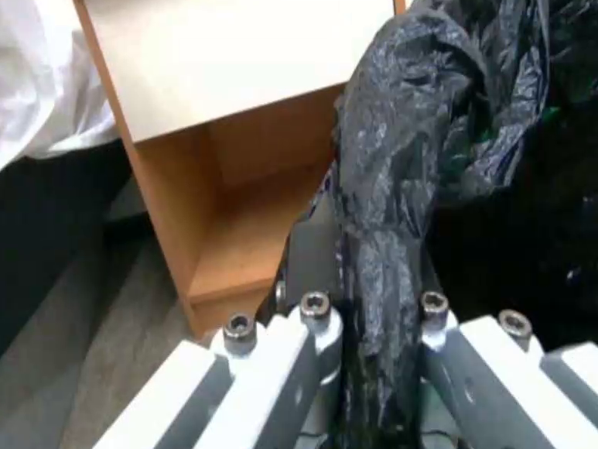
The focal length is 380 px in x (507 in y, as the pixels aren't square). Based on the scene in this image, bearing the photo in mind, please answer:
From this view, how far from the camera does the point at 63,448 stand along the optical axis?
0.560m

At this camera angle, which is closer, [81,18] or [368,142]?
[368,142]

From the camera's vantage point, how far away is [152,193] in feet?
1.820

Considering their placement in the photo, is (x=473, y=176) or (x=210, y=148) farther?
(x=210, y=148)

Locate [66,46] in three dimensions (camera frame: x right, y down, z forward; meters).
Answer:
(-0.311, -0.178, 0.511)

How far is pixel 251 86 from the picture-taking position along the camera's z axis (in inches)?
18.97

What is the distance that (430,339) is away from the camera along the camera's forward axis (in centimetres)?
9.3

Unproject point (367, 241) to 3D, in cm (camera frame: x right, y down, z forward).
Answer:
(1.9, 0.4, 10.2)

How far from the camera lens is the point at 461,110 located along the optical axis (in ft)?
0.425

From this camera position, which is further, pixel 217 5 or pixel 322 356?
pixel 217 5

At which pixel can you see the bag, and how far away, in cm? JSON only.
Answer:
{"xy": [377, 195], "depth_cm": 10.5}

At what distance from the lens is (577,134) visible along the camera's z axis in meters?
0.176

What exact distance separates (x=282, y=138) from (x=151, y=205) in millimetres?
346

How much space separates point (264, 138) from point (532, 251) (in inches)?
26.75

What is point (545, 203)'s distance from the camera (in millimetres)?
192

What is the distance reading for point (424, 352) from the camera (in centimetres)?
9.4

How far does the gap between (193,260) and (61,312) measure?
21.8 centimetres

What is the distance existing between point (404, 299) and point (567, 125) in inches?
5.41
